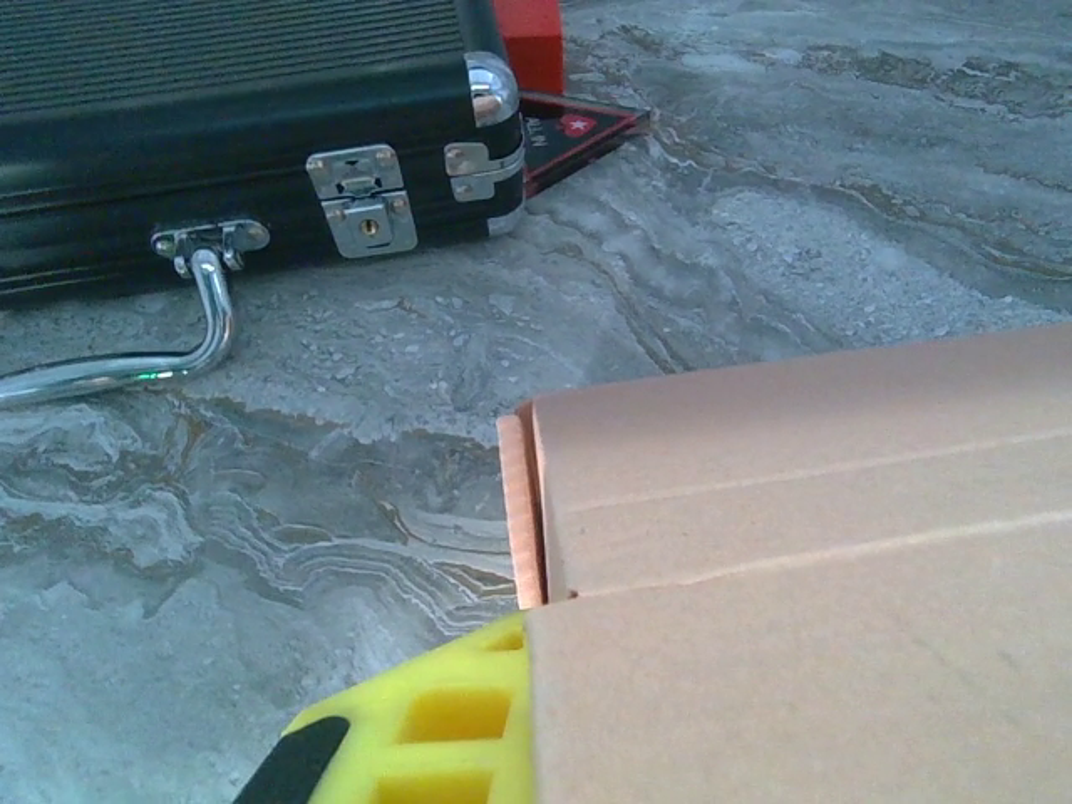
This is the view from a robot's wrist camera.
Query: Suppose an object were set at the exact midpoint of the chrome latch at pixel [359, 183] and the red block at pixel [530, 24]. Would it show up left of the chrome latch at pixel [359, 183] in the image?
A. no
B. yes
Result: A. no
Query: If the red block at pixel [530, 24] tows the chrome latch at pixel [359, 183] behind it, which way is the pair heading in the image, right or left?
A. left
B. right
Result: B. right
Query: If y grows downward from the top of the photo, does the chrome latch at pixel [359, 183] have a bigger y than the red block at pixel [530, 24]?
A. no
B. yes
Result: B. yes
